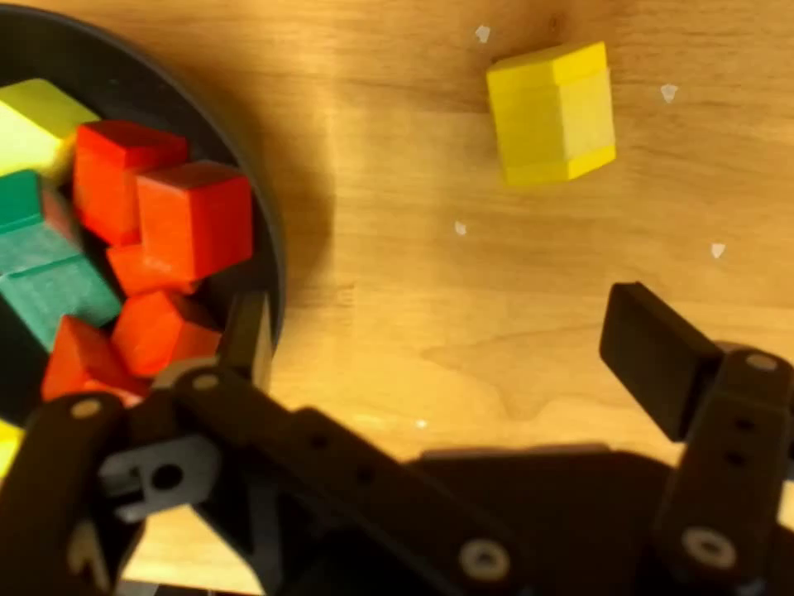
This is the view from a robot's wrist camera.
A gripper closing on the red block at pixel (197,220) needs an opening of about 4 centimetres.
